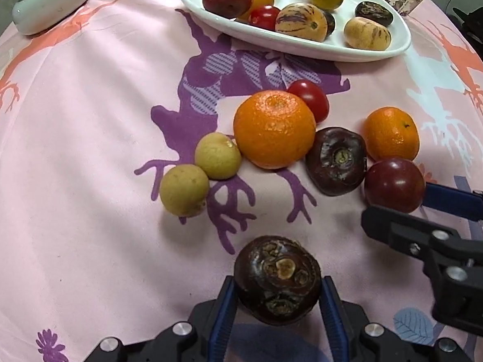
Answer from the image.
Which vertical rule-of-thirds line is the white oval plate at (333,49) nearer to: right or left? Right.
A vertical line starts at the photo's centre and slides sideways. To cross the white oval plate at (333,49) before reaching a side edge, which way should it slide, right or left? Right.
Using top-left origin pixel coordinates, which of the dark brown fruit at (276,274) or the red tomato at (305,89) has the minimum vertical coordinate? The red tomato.
